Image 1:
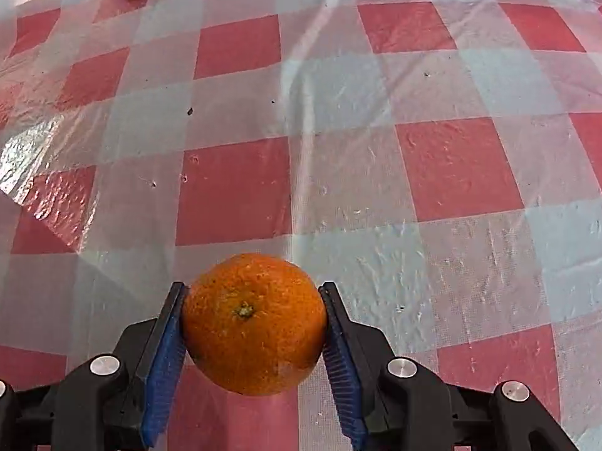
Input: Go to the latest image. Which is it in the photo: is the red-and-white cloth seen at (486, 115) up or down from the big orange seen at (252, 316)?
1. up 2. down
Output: 1. up
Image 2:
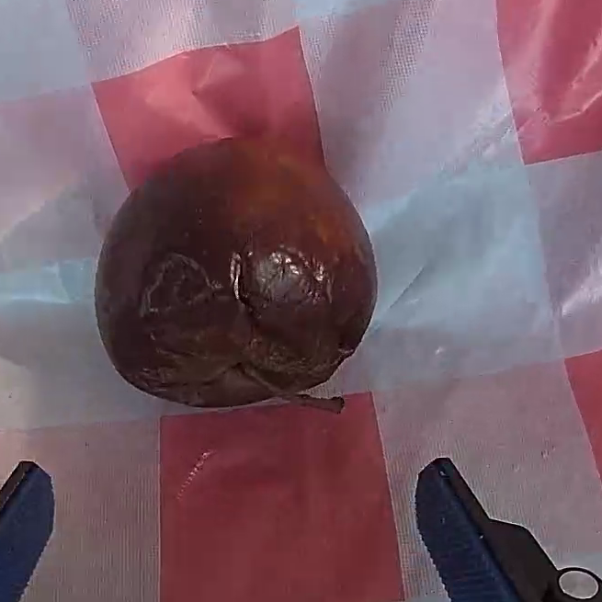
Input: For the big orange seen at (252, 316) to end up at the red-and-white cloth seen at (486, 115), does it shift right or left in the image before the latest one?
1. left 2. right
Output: 2. right
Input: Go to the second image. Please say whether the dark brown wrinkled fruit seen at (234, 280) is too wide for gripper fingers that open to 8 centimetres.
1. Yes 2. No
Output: 2. No
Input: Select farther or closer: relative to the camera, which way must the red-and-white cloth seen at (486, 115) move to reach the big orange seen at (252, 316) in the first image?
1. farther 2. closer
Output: 2. closer
